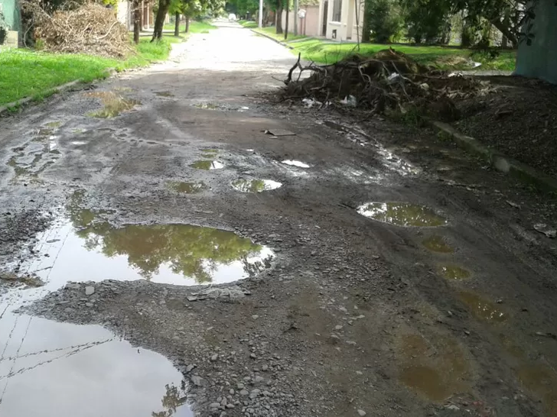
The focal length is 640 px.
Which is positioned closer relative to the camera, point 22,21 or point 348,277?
point 348,277

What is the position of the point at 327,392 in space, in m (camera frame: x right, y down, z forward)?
(0.27, 0.99, 3.49)

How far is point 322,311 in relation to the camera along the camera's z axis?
4413 millimetres

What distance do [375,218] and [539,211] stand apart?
76.8 inches

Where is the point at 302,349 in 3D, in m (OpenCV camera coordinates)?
(0.15, 0.85, 3.91)

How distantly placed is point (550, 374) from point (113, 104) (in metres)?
11.3

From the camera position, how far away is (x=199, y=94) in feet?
51.7

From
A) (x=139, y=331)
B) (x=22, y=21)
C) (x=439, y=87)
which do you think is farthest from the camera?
(x=22, y=21)

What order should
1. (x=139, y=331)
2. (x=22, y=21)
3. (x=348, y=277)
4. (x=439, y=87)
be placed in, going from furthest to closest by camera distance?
(x=22, y=21) → (x=439, y=87) → (x=348, y=277) → (x=139, y=331)

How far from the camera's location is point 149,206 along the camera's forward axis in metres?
6.40

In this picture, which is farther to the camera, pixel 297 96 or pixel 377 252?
pixel 297 96

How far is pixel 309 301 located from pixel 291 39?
49.4 metres

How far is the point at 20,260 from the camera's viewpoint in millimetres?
4964

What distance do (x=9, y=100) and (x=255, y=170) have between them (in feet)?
20.7

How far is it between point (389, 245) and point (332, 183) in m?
2.14

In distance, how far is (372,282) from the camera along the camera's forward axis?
4.92 meters

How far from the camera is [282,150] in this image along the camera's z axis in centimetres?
953

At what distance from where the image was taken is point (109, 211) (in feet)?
20.3

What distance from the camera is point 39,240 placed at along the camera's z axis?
538cm

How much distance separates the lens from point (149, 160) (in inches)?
330

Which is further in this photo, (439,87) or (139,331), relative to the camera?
(439,87)

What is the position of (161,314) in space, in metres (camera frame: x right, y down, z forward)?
(-0.78, 0.71, 4.26)

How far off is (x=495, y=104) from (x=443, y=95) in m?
1.12
